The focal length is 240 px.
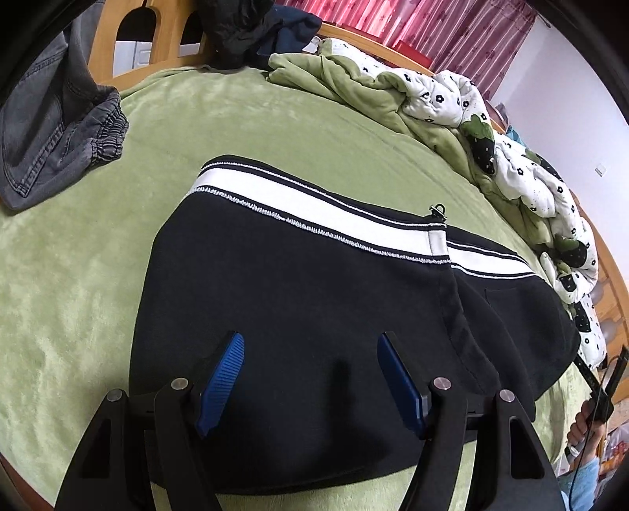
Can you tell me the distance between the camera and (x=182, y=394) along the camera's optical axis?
6.5 cm

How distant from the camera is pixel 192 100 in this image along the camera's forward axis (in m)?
0.324

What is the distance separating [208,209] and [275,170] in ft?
0.233

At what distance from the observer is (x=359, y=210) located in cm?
21.9

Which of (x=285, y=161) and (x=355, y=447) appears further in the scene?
(x=285, y=161)

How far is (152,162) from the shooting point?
21.2 centimetres

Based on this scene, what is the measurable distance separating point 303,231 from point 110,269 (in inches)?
6.12

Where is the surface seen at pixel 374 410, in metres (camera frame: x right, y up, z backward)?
(0.040, -0.084, -0.129)

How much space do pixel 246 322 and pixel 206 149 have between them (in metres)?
0.237

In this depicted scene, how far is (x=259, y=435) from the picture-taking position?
0.101 meters

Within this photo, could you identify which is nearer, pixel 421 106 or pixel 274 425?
pixel 274 425

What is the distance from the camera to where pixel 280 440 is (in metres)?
0.102

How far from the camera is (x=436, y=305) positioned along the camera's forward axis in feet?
0.646

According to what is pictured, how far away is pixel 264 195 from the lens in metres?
0.182

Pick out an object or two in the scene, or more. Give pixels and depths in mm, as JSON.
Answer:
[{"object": "green bed sheet", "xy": [274, 130], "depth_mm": 335}]

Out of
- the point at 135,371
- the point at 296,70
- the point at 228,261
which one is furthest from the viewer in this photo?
the point at 296,70

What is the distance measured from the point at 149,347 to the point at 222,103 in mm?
440

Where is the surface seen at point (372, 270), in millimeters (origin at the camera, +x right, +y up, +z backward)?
(50, 3, -191)
